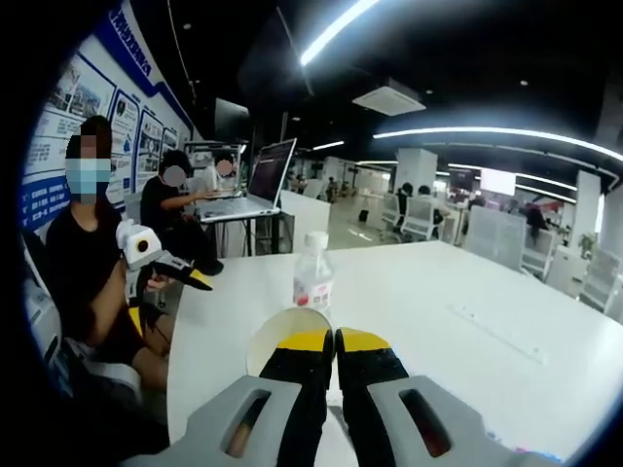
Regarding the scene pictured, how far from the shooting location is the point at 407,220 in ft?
9.568

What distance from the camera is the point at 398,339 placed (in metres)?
0.326

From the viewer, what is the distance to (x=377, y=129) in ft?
15.263

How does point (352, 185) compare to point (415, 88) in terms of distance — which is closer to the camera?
point (415, 88)

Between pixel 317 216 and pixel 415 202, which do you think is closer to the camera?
pixel 317 216

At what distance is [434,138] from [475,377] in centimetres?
538.1

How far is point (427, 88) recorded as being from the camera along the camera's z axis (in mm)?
2311

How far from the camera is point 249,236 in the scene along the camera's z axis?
5.237ft

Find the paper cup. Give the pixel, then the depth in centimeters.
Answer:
(277, 333), 13.6 centimeters

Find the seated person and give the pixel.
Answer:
(88, 263)

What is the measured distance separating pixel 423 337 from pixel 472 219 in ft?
3.885

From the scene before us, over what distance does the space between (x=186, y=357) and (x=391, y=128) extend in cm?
529.9

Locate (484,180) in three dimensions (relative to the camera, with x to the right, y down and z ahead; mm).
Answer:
(2410, -891, 2481)

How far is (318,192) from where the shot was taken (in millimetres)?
2727

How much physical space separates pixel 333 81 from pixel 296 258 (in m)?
3.321

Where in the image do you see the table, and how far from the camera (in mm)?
(467, 320), 368 mm

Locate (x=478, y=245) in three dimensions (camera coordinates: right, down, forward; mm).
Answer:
(998, 56, 1132)

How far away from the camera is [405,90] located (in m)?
2.410

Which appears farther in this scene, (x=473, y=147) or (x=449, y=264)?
(x=473, y=147)

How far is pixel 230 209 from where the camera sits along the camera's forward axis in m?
0.636
